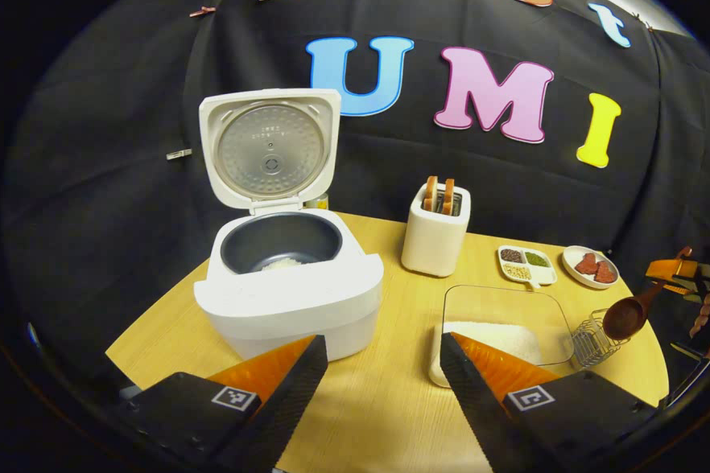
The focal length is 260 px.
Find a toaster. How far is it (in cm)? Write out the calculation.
Pixel: (435, 237)
Endpoints: (407, 222), (464, 235)
Size in pixels = sqrt((464 - 407)^2 + (235 - 222)^2) = 58 px
Actual size: about 11.5 cm
Depth = focal length * actual size / size in pixels = 260 * 11.5 / 58 = 51.6 cm
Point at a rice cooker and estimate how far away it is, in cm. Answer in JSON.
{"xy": [290, 298], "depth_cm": 22.9}
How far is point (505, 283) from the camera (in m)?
0.512
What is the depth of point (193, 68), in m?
0.563
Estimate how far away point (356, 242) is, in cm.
40.0
